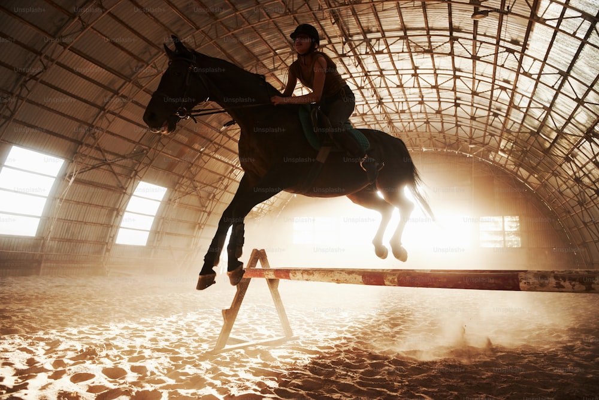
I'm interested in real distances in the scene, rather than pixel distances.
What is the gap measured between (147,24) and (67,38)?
10.1ft

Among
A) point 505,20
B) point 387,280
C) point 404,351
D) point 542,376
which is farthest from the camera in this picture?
point 505,20

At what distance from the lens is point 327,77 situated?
13.9 feet

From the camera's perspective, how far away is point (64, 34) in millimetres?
13430

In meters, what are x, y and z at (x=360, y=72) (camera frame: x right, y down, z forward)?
(3.53, -7.30, 19.84)

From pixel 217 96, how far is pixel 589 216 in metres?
28.2

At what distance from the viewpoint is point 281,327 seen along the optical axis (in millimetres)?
7930

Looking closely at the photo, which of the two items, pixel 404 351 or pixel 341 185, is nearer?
pixel 341 185

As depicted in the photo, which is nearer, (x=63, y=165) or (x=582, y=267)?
(x=63, y=165)

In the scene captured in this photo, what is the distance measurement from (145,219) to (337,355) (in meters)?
20.4

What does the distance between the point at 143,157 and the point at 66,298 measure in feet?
33.7

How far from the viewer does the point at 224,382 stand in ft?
13.7

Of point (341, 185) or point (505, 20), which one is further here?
point (505, 20)

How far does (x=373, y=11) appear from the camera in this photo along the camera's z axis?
49.4 feet

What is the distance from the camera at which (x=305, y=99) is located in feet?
12.4

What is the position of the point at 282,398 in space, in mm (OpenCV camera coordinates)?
(-183, 2130, 3707)

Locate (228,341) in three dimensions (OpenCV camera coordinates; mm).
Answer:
(-1286, 2561, 6250)

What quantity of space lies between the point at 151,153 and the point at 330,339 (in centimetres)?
1783

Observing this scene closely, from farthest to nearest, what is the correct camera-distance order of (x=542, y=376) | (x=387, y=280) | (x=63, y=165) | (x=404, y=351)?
(x=63, y=165)
(x=404, y=351)
(x=542, y=376)
(x=387, y=280)

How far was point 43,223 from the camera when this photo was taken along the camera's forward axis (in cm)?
1766

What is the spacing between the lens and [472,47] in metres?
16.4

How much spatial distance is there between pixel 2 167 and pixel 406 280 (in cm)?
1850

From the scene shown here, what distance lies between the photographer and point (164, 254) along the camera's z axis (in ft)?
83.1
